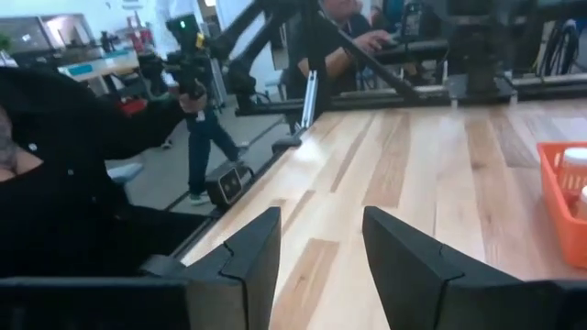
(1) Give the depth of pixel column 53, row 161 relative to the camera.
(1) 7.3 feet (2) 0.8 feet (3) 3.4 feet (4) 1.6 feet
Solution: (4)
(2) How far does pixel column 94, row 37 lie from the point of view of this shot?
(1) 51.4 feet (2) 24.3 feet (3) 108.8 feet (4) 11.5 feet
Solution: (4)
(3) distance from camera to pixel column 165, row 170?
(1) 14.2 feet (2) 9.4 feet (3) 21.4 feet
Solution: (2)
(4) What's the as-the-crow-flies distance from pixel column 108, row 39 to pixel column 112, row 89?
(1) 0.2 feet (2) 2.3 feet (3) 1.1 feet (4) 0.5 feet
Solution: (2)
(5) How much more depth does pixel column 112, row 89 have than pixel column 404, row 163?
(1) 9.7 feet (2) 26.5 feet (3) 43.8 feet (4) 16.0 feet
Solution: (1)
(6) Work out how much farther pixel column 108, row 39 lies from the camera than pixel column 249, row 61 does.
(1) 27.1 feet (2) 15.7 feet (3) 9.1 feet
Solution: (3)
(7) How far is it from pixel column 94, row 37 over to pixel column 53, row 161?
(1) 6.1 feet (2) 12.8 feet (3) 2.9 feet (4) 1.4 feet
Solution: (2)
(8) Judging from the image, how far is pixel column 404, row 163 from pixel column 165, row 170?
(1) 13.7 feet (2) 6.1 feet (3) 20.5 feet (4) 9.1 feet
Solution: (4)
